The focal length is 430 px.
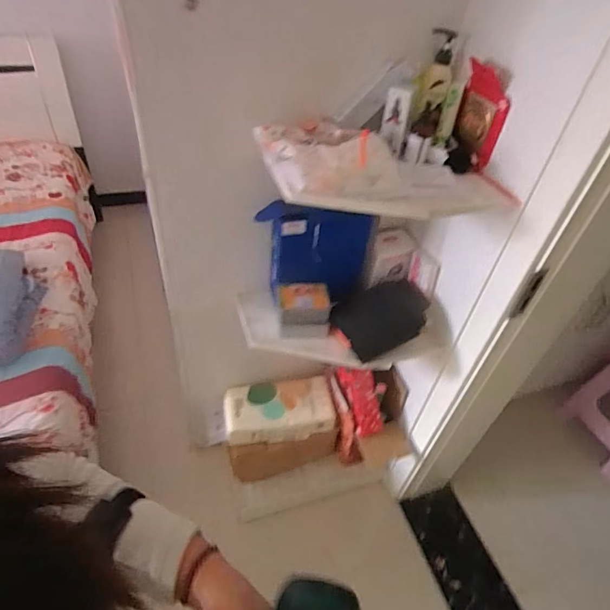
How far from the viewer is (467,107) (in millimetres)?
851

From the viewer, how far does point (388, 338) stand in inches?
40.11

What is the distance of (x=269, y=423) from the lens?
1.343m

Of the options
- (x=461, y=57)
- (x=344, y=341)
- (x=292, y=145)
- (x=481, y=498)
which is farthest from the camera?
(x=481, y=498)

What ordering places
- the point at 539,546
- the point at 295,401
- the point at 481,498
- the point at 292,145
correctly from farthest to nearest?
the point at 481,498 → the point at 539,546 → the point at 295,401 → the point at 292,145

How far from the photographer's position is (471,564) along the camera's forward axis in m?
1.393

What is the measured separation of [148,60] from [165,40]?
0.317 feet

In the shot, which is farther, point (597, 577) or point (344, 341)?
point (597, 577)

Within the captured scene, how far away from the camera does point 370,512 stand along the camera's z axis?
157.9 centimetres

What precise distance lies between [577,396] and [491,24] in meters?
1.582

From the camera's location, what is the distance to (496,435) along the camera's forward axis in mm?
1864

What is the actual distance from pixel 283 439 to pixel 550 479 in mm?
1120

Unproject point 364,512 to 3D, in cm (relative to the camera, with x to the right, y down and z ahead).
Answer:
(21.8, 76.4, 158.7)

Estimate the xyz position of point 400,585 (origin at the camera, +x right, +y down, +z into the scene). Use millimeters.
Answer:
(313, 923, 1420)

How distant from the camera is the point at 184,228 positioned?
1190mm

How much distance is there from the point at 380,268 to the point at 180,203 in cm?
57.4

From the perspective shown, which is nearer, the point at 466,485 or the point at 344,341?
the point at 344,341

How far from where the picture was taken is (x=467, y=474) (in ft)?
5.945

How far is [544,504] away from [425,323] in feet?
3.664

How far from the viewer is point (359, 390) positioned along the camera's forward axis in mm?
1320

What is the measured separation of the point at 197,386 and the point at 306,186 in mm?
915

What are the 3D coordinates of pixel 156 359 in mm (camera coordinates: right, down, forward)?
(-659, 242, 1919)

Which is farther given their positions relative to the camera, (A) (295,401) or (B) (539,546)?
(B) (539,546)
